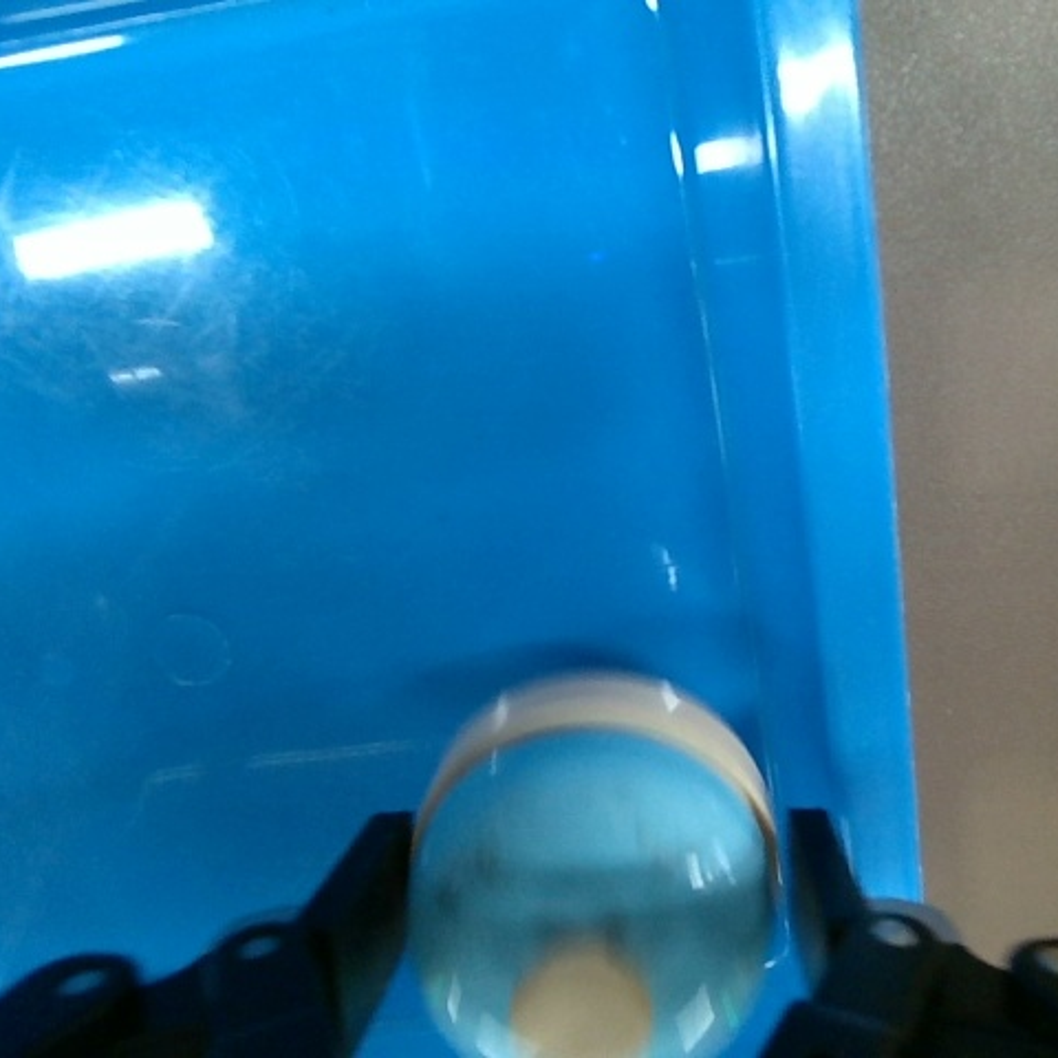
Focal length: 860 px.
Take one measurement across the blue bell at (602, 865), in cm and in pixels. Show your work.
True size ≈ 6.0 cm
Edges: (411, 865), (779, 865)
Size in pixels = 779 - 411 = 368 px
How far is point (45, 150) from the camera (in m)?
0.140
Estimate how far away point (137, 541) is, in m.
0.164
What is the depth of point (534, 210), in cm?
14.1
